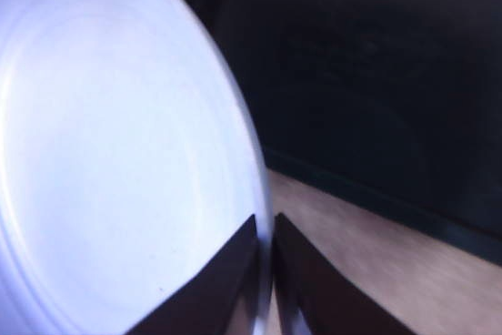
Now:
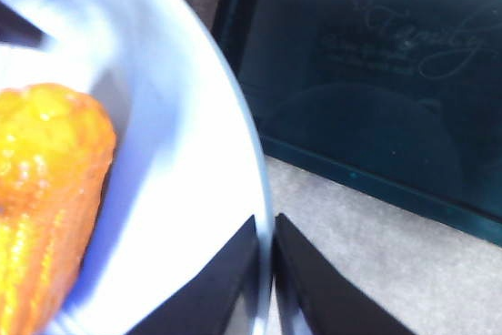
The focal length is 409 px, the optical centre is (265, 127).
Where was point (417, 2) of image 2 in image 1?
[384, 4]
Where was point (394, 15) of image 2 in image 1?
[361, 17]
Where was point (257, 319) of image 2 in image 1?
moved
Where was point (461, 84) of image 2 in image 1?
[425, 88]
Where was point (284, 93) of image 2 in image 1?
[249, 92]
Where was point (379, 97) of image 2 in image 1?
[344, 99]
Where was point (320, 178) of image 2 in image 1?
[283, 180]
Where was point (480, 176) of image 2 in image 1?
[441, 180]
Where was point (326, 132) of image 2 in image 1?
[291, 133]
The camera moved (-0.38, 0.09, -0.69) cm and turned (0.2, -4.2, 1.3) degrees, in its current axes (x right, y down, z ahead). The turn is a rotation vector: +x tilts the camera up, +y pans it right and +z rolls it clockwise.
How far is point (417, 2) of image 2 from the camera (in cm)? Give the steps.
Match in image 1: (384, 4)
Lens distortion: small
Corrected for the turn = (384, 4) rotated by (-0.2, 4.2, -1.3) degrees = (414, 0)
Parallax in x = 414 - 417 = -3 px, too small to triangulate
Estimated depth ~ 21.1 cm
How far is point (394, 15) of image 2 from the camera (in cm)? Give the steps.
Match in image 1: (361, 17)
Lens distortion: small
Corrected for the turn = (361, 17) rotated by (-0.2, 4.2, -1.3) degrees = (391, 14)
Parallax in x = 391 - 394 = -3 px, too small to triangulate
Estimated depth ~ 21.7 cm
